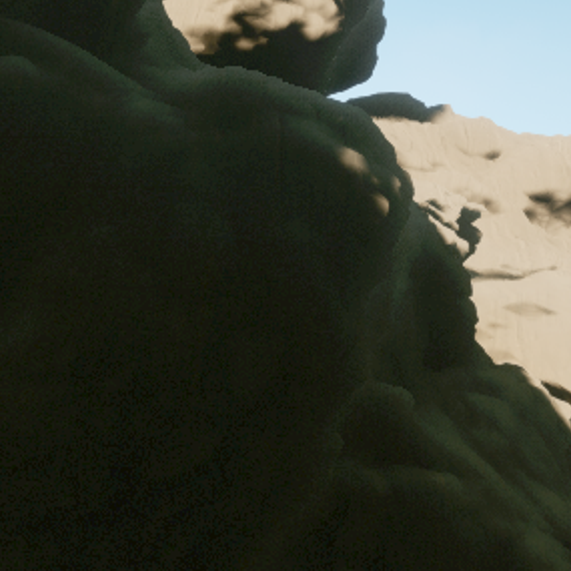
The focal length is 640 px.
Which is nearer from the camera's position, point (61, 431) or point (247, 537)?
point (61, 431)

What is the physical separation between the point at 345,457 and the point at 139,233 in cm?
1518

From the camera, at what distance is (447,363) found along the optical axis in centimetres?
4417

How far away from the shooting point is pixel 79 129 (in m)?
23.0

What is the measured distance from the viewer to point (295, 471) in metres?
23.6

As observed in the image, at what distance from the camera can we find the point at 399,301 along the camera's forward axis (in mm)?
37197

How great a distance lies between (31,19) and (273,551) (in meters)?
24.9

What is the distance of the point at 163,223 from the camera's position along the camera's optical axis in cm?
2156

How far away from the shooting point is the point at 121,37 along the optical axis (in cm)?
3163

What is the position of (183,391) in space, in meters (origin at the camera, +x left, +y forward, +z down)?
(3.22, 20.03, 3.04)

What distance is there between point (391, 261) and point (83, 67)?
1508cm

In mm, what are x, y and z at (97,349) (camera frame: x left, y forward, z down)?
(5762, 19377, 1844)

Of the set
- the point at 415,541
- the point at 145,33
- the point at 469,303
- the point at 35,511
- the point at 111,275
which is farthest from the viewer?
the point at 469,303

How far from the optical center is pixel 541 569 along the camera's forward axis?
2786 cm

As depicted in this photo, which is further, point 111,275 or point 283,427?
point 283,427

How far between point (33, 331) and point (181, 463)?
5996 millimetres

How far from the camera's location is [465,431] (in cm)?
3702

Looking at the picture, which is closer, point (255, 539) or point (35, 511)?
point (35, 511)

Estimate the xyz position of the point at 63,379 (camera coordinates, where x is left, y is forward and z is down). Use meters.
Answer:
(6.77, 19.34, 2.74)

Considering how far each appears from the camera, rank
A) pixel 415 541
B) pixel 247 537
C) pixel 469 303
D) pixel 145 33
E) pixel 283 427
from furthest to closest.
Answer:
pixel 469 303, pixel 145 33, pixel 415 541, pixel 247 537, pixel 283 427

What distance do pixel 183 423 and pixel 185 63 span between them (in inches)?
1172

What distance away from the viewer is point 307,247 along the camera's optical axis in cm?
2247

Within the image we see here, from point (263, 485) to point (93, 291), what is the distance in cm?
868
